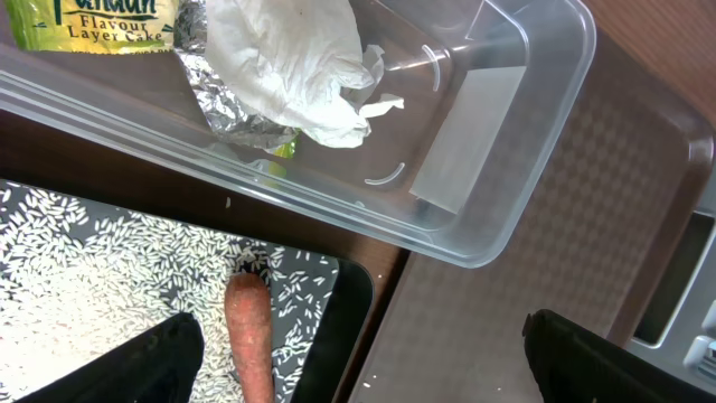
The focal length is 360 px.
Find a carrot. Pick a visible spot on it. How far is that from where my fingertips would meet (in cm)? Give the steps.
Where the fingertips would meet: at (357, 331), depth: about 9.5 cm
Carrot: at (247, 298), depth: about 21.1 cm
Ahead = object depth - fingertip depth = 21.1 - 9.5 = 11.6 cm
Right of the fingertips: about -6.5 cm
Down from the fingertips: about 2.2 cm
Total distance = sqrt(ahead^2 + right^2 + down^2) = sqrt(11.6^2 + (-6.5)^2 + 2.2^2) = 13.5 cm
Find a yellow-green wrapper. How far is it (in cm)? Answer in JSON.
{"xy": [105, 27], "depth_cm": 17.1}
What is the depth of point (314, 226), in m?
0.246
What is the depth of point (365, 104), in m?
0.183
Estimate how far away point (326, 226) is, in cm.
24.9
